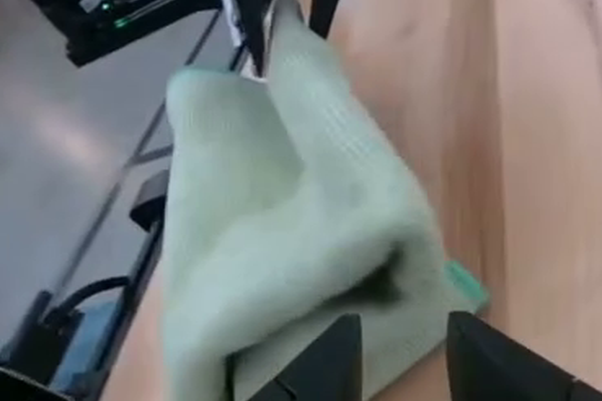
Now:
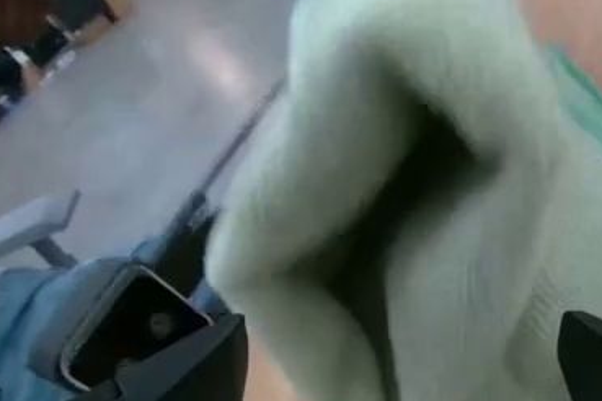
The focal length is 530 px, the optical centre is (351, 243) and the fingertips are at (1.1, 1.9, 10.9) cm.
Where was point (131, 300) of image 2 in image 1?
out of view
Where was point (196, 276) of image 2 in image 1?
[53, 366]
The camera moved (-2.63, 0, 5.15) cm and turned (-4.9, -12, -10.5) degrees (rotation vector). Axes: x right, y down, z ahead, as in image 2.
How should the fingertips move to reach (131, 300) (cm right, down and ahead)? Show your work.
Same point in image 1: out of view, so can't triangulate
Depth by eye ≈ 17.5 cm
Right of the camera = (x - centre x) · depth / focal length = (131 - 351) · 17.5 / 530 = -7.3 cm
Down from the camera = (y - centre y) · depth / focal length = (300 - 243) · 17.5 / 530 = 1.9 cm
From the fingertips = (right, down, depth) - fingertips = (-7.3, 1.9, 17.5) - (1.1, 1.9, 10.9) = (-8.4, 0.0, 6.6) cm
Would closing now pinch that exact spot? no
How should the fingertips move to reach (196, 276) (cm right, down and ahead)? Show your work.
Same point in image 1: (53, 366)
Lens distortion: small, but there's too little parallax to triangulate reliably
Depth by eye ≈ 20.4 cm
Right of the camera = (x - centre x) · depth / focal length = (196 - 351) · 20.4 / 530 = -6.0 cm
Down from the camera = (y - centre y) · depth / focal length = (276 - 243) · 20.4 / 530 = 1.3 cm
From the fingertips = (right, down, depth) - fingertips = (-6.0, 1.3, 20.4) - (1.1, 1.9, 10.9) = (-7.1, -0.6, 9.5) cm
Would closing now pinch that exact spot? no
